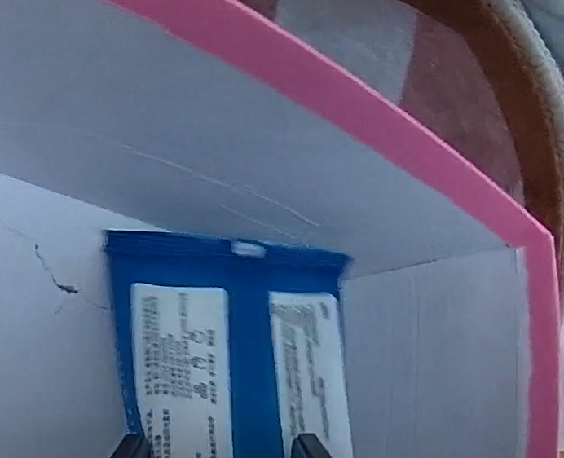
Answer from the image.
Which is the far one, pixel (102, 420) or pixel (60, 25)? Pixel (102, 420).
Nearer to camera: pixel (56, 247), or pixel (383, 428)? Pixel (56, 247).
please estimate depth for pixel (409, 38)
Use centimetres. 21 cm.
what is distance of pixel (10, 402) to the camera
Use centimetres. 16 cm.
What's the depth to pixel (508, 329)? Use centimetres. 19 cm.
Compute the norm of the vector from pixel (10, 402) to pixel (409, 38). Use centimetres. 18 cm.
